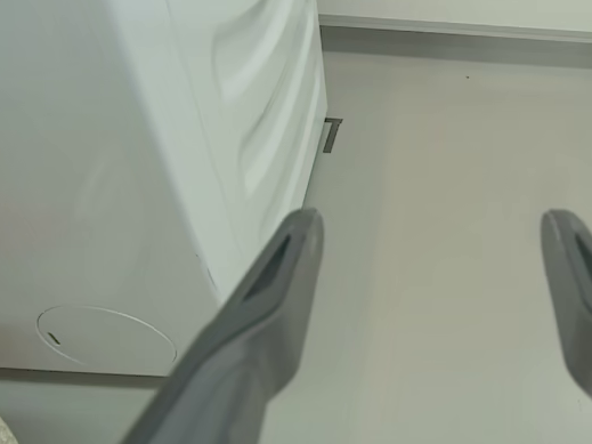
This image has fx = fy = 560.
Camera distance of the point at column 445, row 46, in cm? Answer: In camera coordinates, the point at column 445, row 46 has a depth of 102.1 centimetres.
Camera distance of the point at column 381, row 313, in cm? Answer: In camera coordinates, the point at column 381, row 313 has a depth of 59.9 centimetres.
Camera distance of the point at column 455, row 231, in cm? Answer: In camera coordinates, the point at column 455, row 231 has a depth of 66.8 centimetres.
Camera distance of the point at column 195, row 292, in cm? Answer: In camera coordinates, the point at column 195, row 292 has a depth of 44.0 centimetres.
Camera distance of the point at column 497, row 188, in cm? Answer: In camera coordinates, the point at column 497, row 188 has a depth of 71.3 centimetres.
